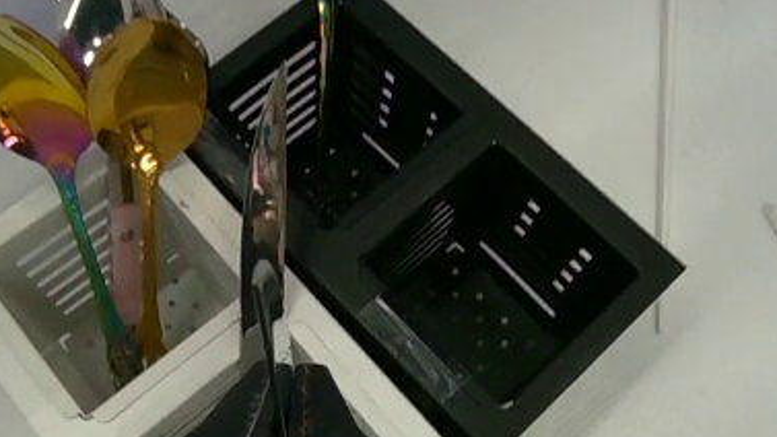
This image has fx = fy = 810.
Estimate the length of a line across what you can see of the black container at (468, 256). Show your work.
True size ≈ 18.4 cm
Edge pixels: (251, 39), (581, 370)
Size in the image = √((581 - 251)² + (370 - 39)²) = 467 px
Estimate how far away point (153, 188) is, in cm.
30.7
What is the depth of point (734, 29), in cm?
48.9
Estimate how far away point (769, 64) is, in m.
0.48
